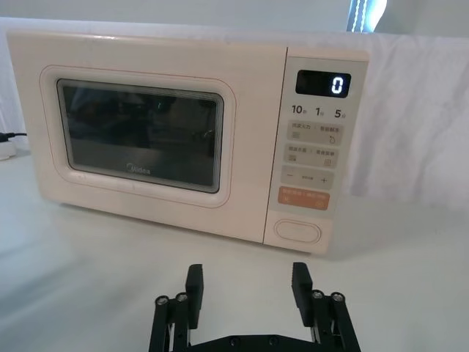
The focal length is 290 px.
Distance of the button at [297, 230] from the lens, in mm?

Somewhere near 359mm.

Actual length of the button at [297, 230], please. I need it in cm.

Maybe 5.7cm.

